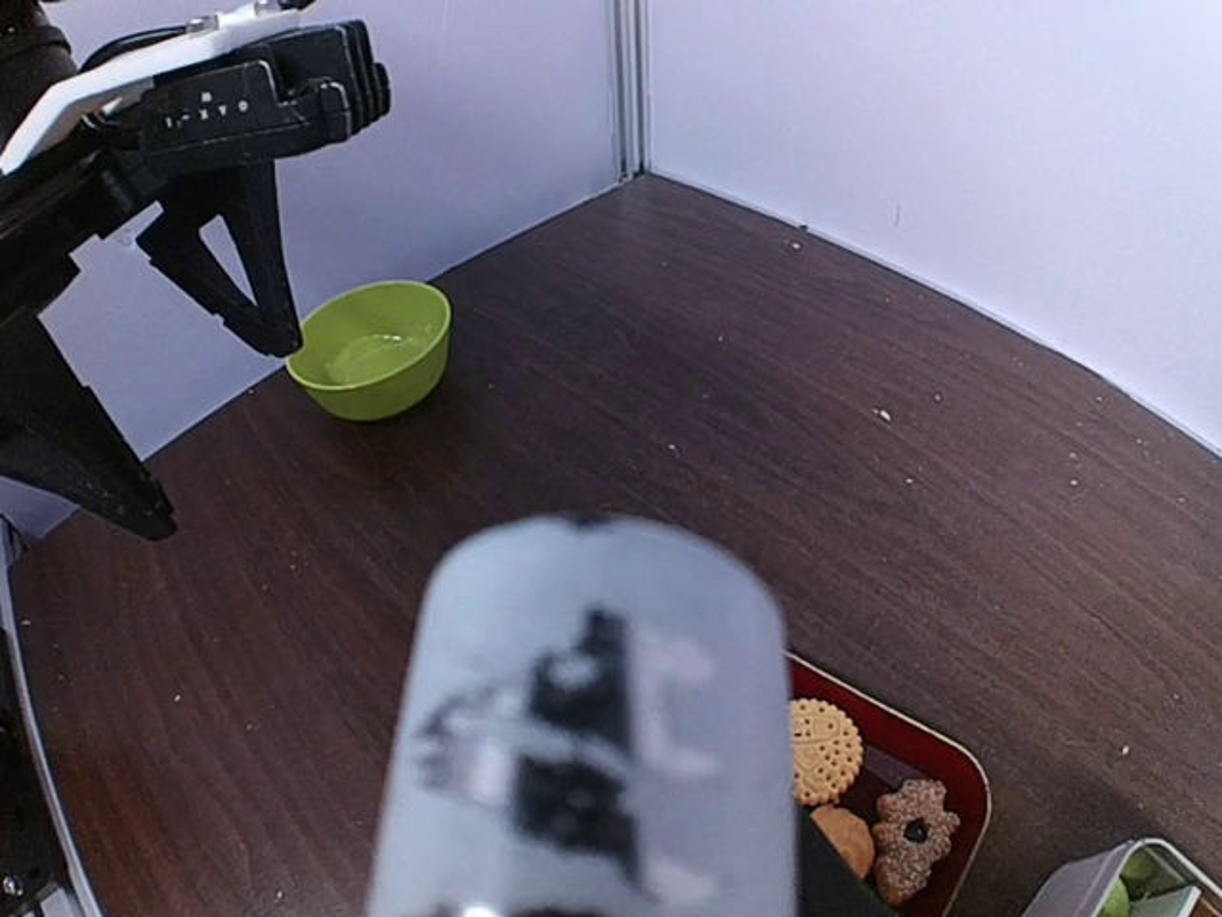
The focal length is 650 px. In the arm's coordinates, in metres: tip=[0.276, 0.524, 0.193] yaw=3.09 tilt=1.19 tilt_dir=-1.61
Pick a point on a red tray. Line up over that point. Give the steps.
Red tray: pixel (905, 749)
Where the gripper would land: (647, 898)
Gap right in the picture ≈ 0.115 m
Gap up in the picture ≈ 0.052 m
Picture right, in the arm's axes = (cos(yaw), sin(yaw)) = (cos(3.09), sin(3.09)) = (-0.999, 0.052)
Picture up, in the arm's axes = (-sin(yaw), cos(yaw)) = (-0.052, -0.999)
Move = gap right × picture right + gap up × picture up = 0.115 × (-0.999, 0.052) + 0.052 × (-0.052, -0.999) = (-0.118, -0.046) m
New position = tip + move = (0.276, 0.524) + (-0.118, -0.046) = (0.158, 0.478) m
Distance to move = √((-0.118)² + (-0.046)²) = 0.127 m
Already lined up (within 0.02 m)? 0.127 ≥ 0.02, so no
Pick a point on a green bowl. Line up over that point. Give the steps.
Green bowl: pixel (371, 358)
Where the gripper would land: (647, 898)
Gap right in the picture ≈ -0.181 m
Gap up in the picture ≈ 0.324 m
Picture right, in the arm's axes = (cos(yaw), sin(yaw)) = (cos(3.09), sin(3.09)) = (-0.999, 0.052)
Picture up, in the arm's axes = (-sin(yaw), cos(yaw)) = (-0.052, -0.999)
Move = gap right × picture right + gap up × picture up = -0.181 × (-0.999, 0.052) + 0.324 × (-0.052, -0.999) = (0.164, -0.333) m
New position = tip + move = (0.276, 0.524) + (0.164, -0.333) = (0.440, 0.191) m
Distance to move = √(0.164² + (-0.333)²) = 0.371 m
Already lined up (within 0.02 m)? 0.371 ≥ 0.02, so no
